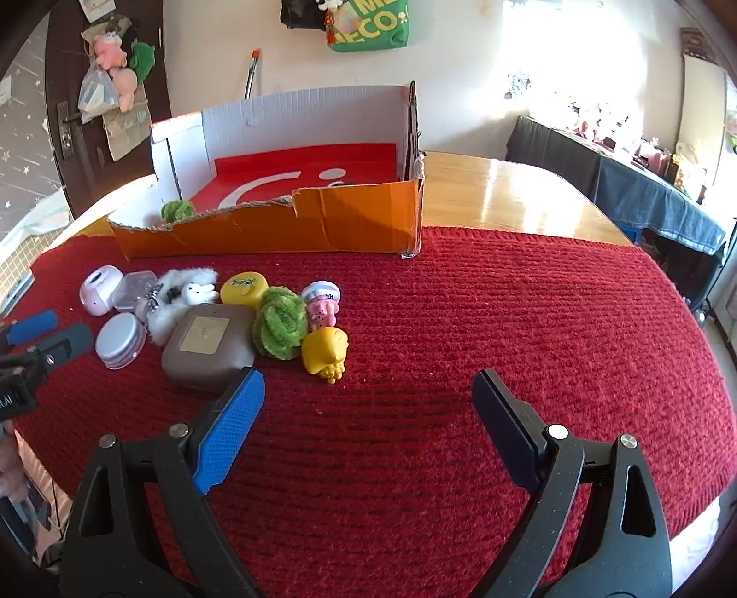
**Question:** How far does pixel x=201, y=80 sit from pixel x=409, y=376 (millimeters)? Roughly is fine.
**Answer:** 1542 mm

**Question:** How far does pixel x=481, y=328 sit from pixel x=488, y=392 (millimeters)? Roughly is fine.
**Answer:** 54 mm

**Question:** How far does pixel x=158, y=168 sit from pixel x=459, y=396 (millimeters)? Roughly is fine.
**Answer:** 338 mm

**Question:** For this image, determine the depth of pixel x=201, y=80. In millimeters, please. Roughly is fine.
**Answer:** 886 mm

